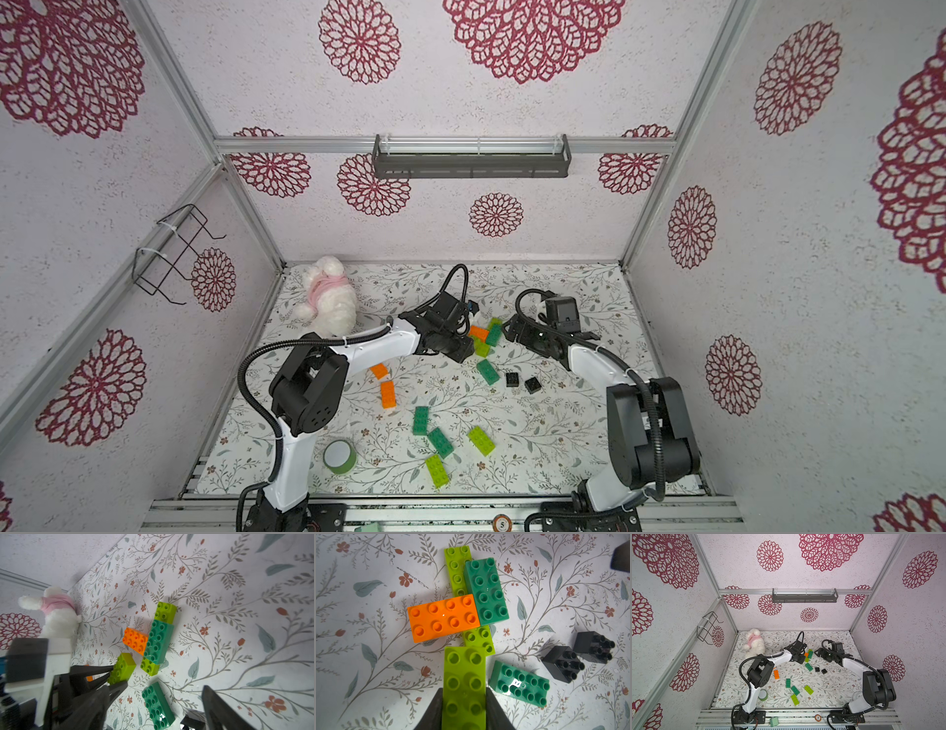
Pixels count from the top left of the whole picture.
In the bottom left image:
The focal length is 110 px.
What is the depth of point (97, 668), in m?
0.198
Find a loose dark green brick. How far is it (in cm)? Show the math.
Pixel: (158, 706)
Edges: (148, 711), (167, 702)
Span in the image = sqrt((167 - 148)**2 + (711 - 702)**2) = 21 px
Actual span ~ 3.7 cm
Depth = focal length * actual span / span in the image = 110 * 3.7 / 21 = 19.4 cm
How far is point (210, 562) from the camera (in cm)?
17.9
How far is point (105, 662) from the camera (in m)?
0.332
